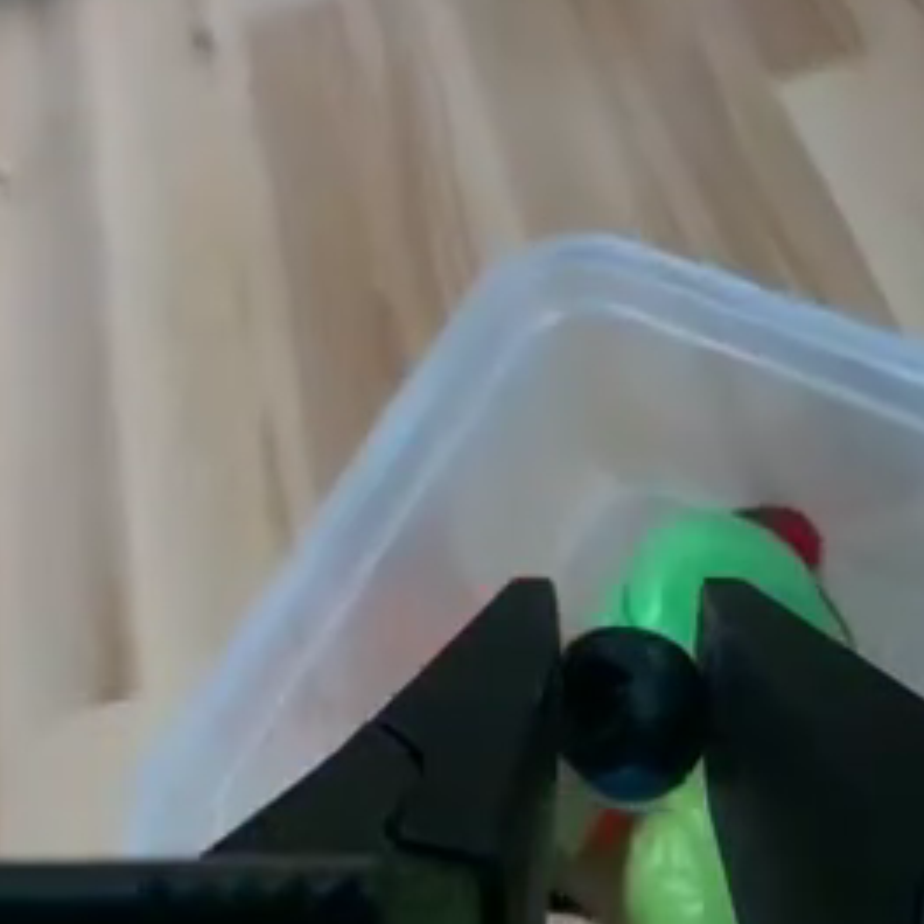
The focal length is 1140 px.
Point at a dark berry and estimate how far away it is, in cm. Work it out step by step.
Position in the image: (631, 715)
Endpoints: (633, 628), (633, 803)
Span in the image = 803 - 628 = 175 px
Physical span ≈ 1.6 cm
Depth = focal length · physical span / span in the image = 1140 · 1.6 / 175 = 10.4 cm
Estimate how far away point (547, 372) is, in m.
0.314
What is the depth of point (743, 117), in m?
0.346
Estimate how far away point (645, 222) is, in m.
0.335
